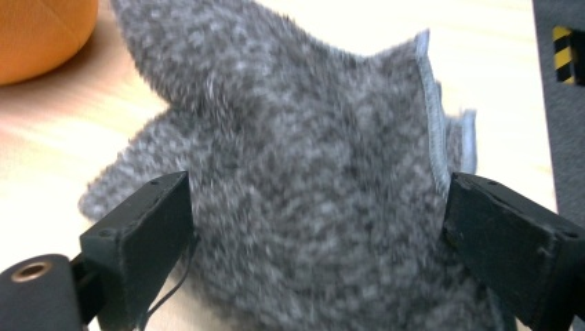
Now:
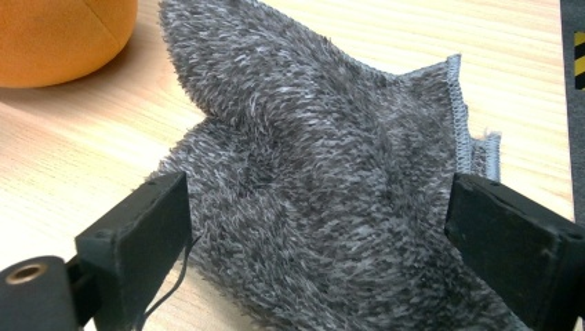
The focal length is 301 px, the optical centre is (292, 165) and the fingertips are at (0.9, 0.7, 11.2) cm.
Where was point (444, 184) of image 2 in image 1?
[418, 161]
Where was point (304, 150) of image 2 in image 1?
[264, 130]
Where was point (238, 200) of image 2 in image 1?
[199, 188]
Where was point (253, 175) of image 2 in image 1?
[217, 163]
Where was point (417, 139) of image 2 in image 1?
[387, 117]
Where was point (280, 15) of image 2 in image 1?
out of view
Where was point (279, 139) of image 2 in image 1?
[241, 123]
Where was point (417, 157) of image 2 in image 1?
[387, 134]
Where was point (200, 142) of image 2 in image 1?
[161, 132]
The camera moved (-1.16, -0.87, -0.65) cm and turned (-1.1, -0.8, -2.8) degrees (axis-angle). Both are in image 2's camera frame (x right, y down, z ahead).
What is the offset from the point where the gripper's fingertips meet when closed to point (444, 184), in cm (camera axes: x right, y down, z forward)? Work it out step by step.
In image 1: (418, 161)
Lens distortion: small
With the camera's turn undone = (418, 161) rotated by (1.1, 0.8, 2.8) degrees = (423, 161)
Disparity in y = 161 - 184 = -23 px
Pixels from centre = 161 - 165 = -4 px
Depth = (focal length * move down - pixels from centre * move ahead) / disparity = (301 * (-0.87) - (-4) * (-0.65)) / (-23) = (-261.87 - 2.6) / (-23) = -264.47 / (-23) = 11.5 cm
Right of the camera = (x - centre x) * depth / focal length = (444 - 292) * 11.5 / 301 = 5.8 cm
Down from the camera = (y - centre y) * depth / focal length = (184 - 165) * 11.5 / 301 = 0.7 cm
From the fingertips = (right, down, depth) - fingertips = (5.8, 0.7, 11.5) - (0.9, 0.7, 11.2) = (4.9, 0.0, 0.3) cm
Would closing now pinch that exact spot? no
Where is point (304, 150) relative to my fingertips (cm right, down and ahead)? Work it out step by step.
In image 1: (264, 130)
Lens distortion: small
With the camera's turn undone = (264, 130) rotated by (1.1, 0.8, 2.8) degrees = (270, 123)
Disparity in x = 270 - 304 = -34 px
Pixels from centre = 270 - 292 = -22 px
Depth = (focal length * move right - pixels from centre * move ahead) / disparity = (301 * (-1.16) - (-22) * (-0.65)) / (-34) = (-349.16 - 14.3) / (-34) = -363.46 / (-34) = 10.7 cm
Right of the camera = (x - centre x) * depth / focal length = (304 - 292) * 10.7 / 301 = 0.4 cm
Down from the camera = (y - centre y) * depth / focal length = (150 - 165) * 10.7 / 301 = -0.5 cm
From the fingertips = (right, down, depth) - fingertips = (0.4, -0.5, 10.7) - (0.9, 0.7, 11.2) = (-0.5, -1.2, -0.5) cm
Would closing now pinch that exact spot? maybe
